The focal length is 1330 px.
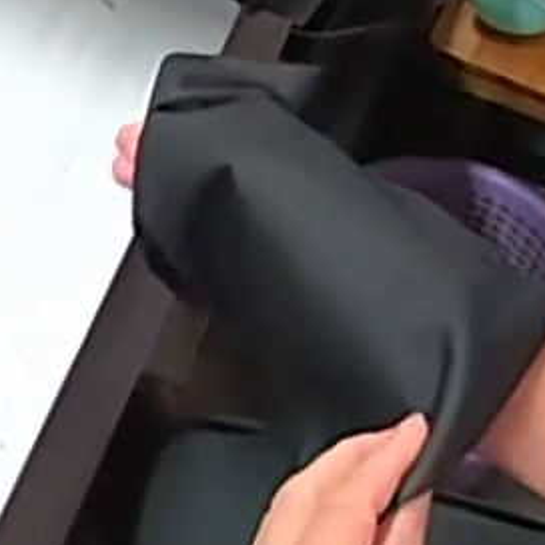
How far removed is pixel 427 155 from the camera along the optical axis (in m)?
1.173

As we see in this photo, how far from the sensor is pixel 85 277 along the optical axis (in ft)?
2.115

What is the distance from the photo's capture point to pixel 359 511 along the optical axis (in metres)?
0.420

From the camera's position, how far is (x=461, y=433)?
1.487ft

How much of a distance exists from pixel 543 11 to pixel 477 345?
24.65 inches

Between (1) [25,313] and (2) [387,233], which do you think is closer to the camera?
(2) [387,233]

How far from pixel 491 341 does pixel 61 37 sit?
319 mm

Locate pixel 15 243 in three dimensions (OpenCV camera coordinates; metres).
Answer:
(-0.125, -0.015, 0.654)

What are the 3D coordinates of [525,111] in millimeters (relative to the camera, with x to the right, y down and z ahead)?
(208, -132, 1082)

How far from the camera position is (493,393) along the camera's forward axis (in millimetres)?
469

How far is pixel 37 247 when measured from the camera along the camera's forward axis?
0.653 m

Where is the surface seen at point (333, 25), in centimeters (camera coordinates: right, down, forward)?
(5.1, -20.5, 109.2)

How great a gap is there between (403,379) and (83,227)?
247 millimetres

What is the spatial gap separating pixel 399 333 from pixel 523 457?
0.073 meters

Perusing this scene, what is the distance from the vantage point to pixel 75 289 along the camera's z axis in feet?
2.107

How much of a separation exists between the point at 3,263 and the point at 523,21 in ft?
1.813

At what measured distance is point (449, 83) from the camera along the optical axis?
1.106 metres

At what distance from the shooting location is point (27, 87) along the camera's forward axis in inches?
26.80

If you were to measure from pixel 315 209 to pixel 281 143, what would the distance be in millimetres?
40
